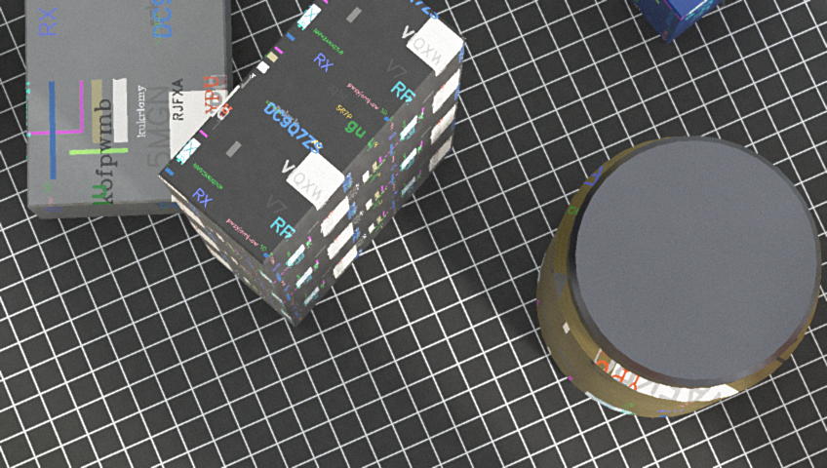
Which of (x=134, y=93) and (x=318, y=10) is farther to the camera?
(x=134, y=93)

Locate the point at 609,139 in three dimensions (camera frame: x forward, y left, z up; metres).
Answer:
(0.767, -0.073, 0.035)

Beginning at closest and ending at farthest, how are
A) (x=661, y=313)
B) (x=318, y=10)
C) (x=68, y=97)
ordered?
(x=318, y=10), (x=661, y=313), (x=68, y=97)

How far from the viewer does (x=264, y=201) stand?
1.923 feet

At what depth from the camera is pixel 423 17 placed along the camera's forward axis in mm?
594

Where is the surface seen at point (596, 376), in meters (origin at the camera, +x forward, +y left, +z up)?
(0.685, -0.061, -0.048)

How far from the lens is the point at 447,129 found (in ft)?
2.327

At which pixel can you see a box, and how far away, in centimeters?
(321, 145), 58.9 centimeters

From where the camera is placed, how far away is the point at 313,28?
59.4 centimetres

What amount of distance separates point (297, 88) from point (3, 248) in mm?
212

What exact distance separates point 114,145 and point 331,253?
10.1 cm

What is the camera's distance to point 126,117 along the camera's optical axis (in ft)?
2.421

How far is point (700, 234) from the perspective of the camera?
0.645 metres

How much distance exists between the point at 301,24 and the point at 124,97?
16.3 cm

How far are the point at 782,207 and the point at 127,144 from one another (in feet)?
0.784

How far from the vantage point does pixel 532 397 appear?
0.753m

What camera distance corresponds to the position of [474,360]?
2.476ft

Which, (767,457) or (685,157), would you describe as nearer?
(685,157)
